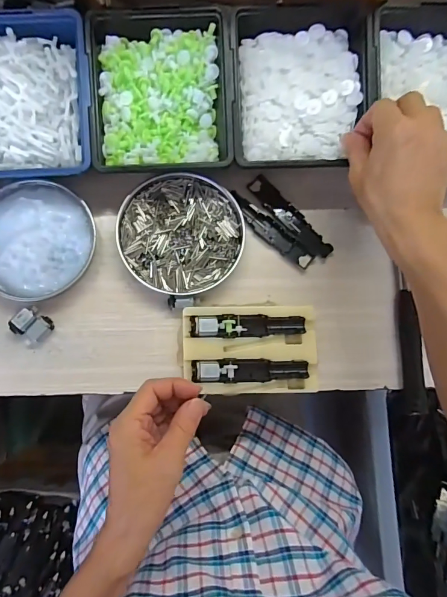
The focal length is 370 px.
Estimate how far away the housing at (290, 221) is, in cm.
42.1
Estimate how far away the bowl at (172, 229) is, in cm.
40.8
